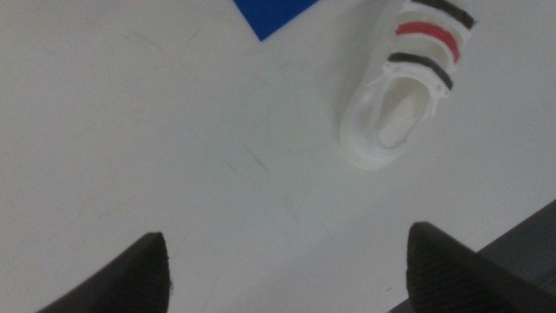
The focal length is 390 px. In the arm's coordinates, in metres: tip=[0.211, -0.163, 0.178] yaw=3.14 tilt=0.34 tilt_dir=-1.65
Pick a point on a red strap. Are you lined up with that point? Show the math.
Red strap: at (413, 27)
Spot straight below the gripper: (279, 194)
Offset right in the image ≈ 0.080 m
Offset up in the image ≈ 0.100 m
Image right, in the arm's axes = (cos(yaw), sin(yaw)) = (cos(3.14), sin(3.14)) = (-1.000, 0.002)
Image up, in the arm's axes = (-sin(yaw), cos(yaw)) = (-0.002, -1.000)
Move = offset right × image right + offset up × image up = 0.080 × (-1.000, 0.002) + 0.100 × (-0.002, -1.000) = (-0.080, -0.100) m
Goal = tip + move = (0.211, -0.163) + (-0.080, -0.100) = (0.131, -0.263) m
Length of the move = √((-0.080)² + (-0.100)²) = 0.128 m
Lined up (within 0.02 m)? 0.128 ≥ 0.02, so no
